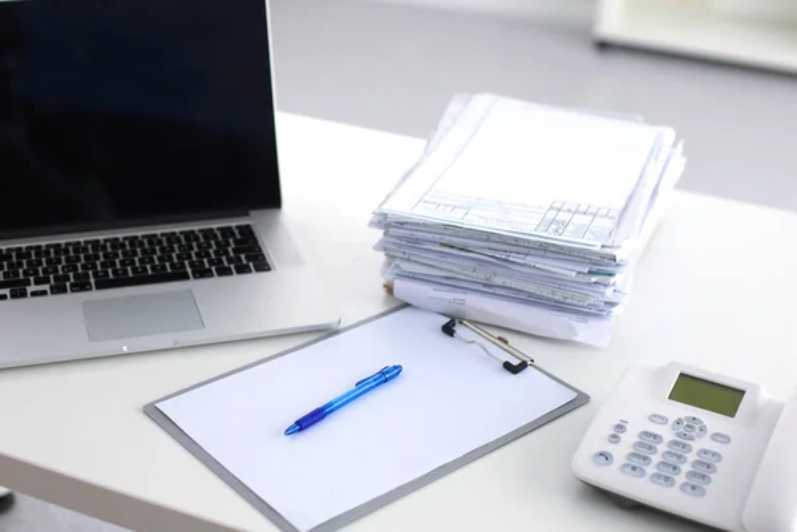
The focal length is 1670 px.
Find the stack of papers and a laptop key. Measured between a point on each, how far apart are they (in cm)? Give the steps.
Stack of papers: at (528, 214), depth ≈ 153.1 cm
Laptop key: at (141, 279), depth ≈ 153.9 cm
Difference across the image ≈ 36.0 cm
Depth difference = 153.9 - 153.1 = 0.8 cm
Straight-line distance = sqrt(difference across the image^2 + depth difference^2) = sqrt(36.0^2 + 0.8^2) = 36.0 cm
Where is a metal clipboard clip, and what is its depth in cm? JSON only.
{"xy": [492, 339], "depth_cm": 148.7}
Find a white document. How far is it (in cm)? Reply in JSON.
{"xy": [529, 169], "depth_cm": 162.5}
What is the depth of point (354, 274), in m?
1.59
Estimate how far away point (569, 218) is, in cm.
152.3
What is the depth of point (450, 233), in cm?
152.0
